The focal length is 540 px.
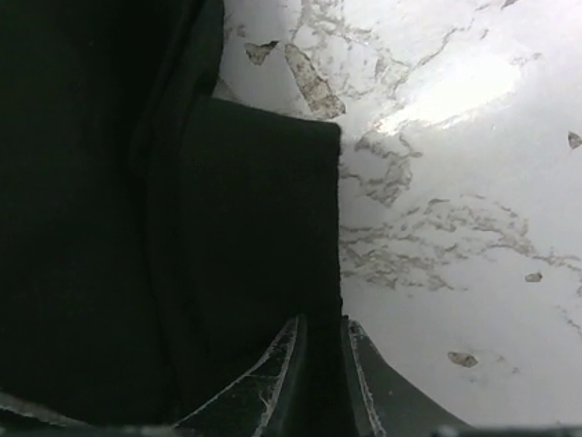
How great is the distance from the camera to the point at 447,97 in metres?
0.136

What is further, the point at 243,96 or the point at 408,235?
the point at 243,96

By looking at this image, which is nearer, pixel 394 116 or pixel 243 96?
pixel 394 116

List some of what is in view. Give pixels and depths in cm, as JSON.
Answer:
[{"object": "black cloth", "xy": [15, 176], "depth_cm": 14.0}]

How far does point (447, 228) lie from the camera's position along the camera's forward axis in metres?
0.137

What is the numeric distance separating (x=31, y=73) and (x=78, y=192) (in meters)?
0.031

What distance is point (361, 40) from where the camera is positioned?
0.148m

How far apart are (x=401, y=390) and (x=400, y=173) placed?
67 mm

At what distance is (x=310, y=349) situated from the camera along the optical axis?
13.8 centimetres

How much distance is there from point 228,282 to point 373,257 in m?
0.040

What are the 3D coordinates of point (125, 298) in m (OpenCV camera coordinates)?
(-0.046, 0.022, 0.152)

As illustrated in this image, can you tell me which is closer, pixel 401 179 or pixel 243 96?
pixel 401 179

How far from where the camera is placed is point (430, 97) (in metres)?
0.139

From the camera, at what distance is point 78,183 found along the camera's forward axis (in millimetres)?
145

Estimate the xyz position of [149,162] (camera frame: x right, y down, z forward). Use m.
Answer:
(-0.039, -0.015, 0.153)

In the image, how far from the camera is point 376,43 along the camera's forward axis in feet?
0.479

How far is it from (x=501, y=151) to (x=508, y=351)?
1.96 inches

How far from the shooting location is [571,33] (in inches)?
4.78
